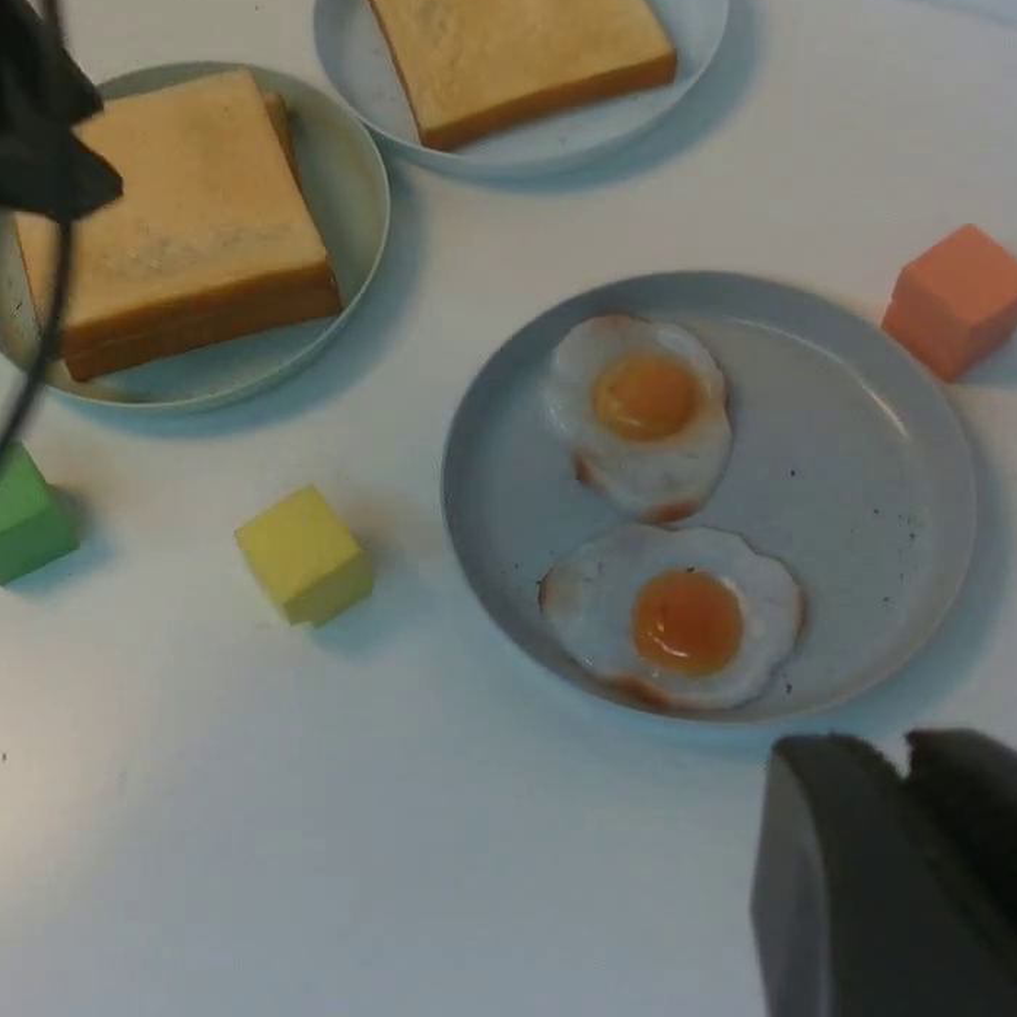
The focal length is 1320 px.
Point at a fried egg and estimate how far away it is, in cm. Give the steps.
Pixel: (671, 610)
Edge pixels: (540, 609), (801, 625)
Apparent size = √((801 − 540)² + (625 − 609)²) = 261 px
Physical size ≈ 9.0 cm
Distance = focal length × physical size / apparent size = 1320 × 9.0 / 261 = 45.5 cm
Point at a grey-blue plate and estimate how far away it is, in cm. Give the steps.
Pixel: (847, 482)
Edge pixels: (457, 413), (961, 581)
Apparent size = √((961 − 457)² + (581 − 413)²) = 531 px
Physical size ≈ 18.7 cm
Distance = focal length × physical size / apparent size = 1320 × 18.7 / 531 = 46.5 cm
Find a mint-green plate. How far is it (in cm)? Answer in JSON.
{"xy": [199, 380], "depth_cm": 55.1}
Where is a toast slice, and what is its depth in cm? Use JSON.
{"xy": [205, 267], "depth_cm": 53.5}
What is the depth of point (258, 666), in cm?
49.1
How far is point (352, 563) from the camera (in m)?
0.471
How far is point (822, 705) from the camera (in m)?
0.445
